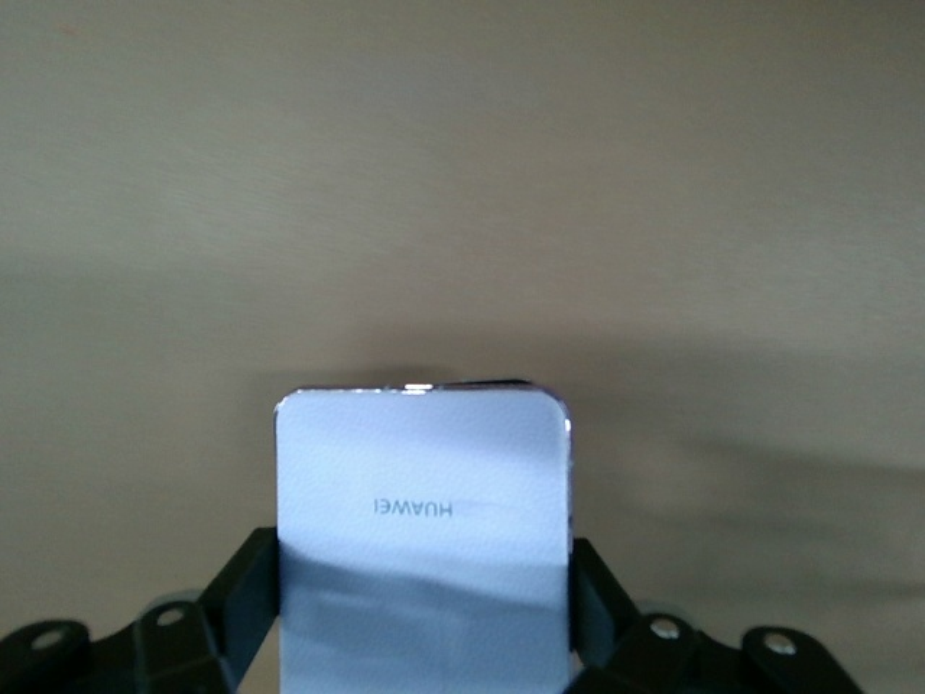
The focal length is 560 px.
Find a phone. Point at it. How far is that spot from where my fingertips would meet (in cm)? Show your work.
Where the fingertips would meet: at (429, 552), depth ≈ 16.4 cm
Phone: at (425, 495), depth ≈ 13.2 cm
Ahead = object depth - fingertip depth = 13.2 - 16.4 = -3.2 cm
Right of the fingertips ≈ 0.1 cm
Down from the fingertips ≈ -2.5 cm
Total distance = √(ahead² + right² + down²) = √((-3.2)² + 0.1² + (-2.5)²) = 4.1 cm
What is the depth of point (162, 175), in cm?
17.4
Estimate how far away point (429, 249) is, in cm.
17.6
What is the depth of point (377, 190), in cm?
17.4
